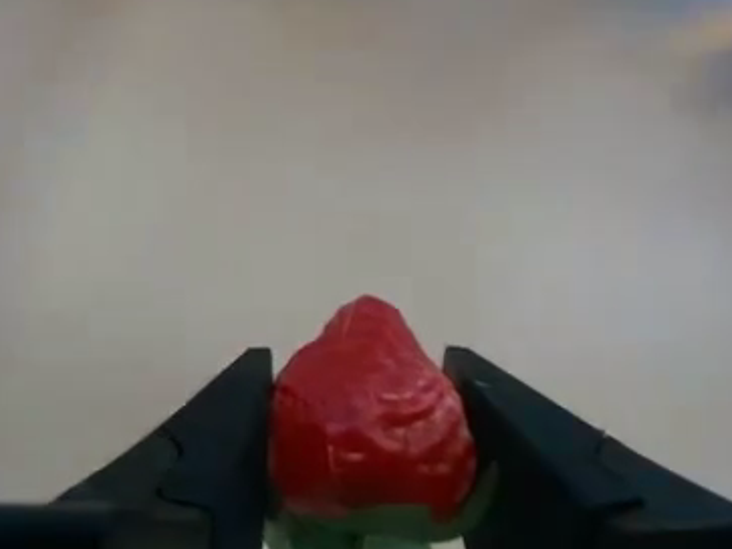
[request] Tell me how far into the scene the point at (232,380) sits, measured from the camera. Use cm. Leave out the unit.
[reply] 8.6
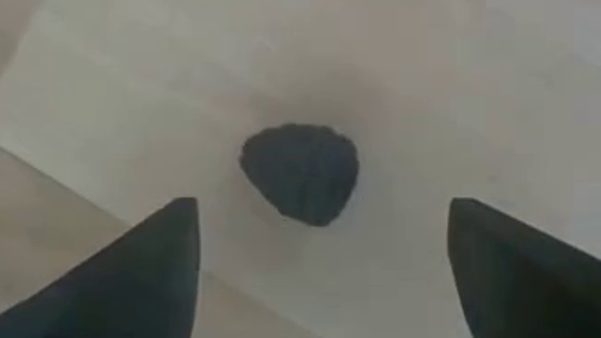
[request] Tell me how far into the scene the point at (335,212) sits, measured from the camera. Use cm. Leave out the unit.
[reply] 14.3
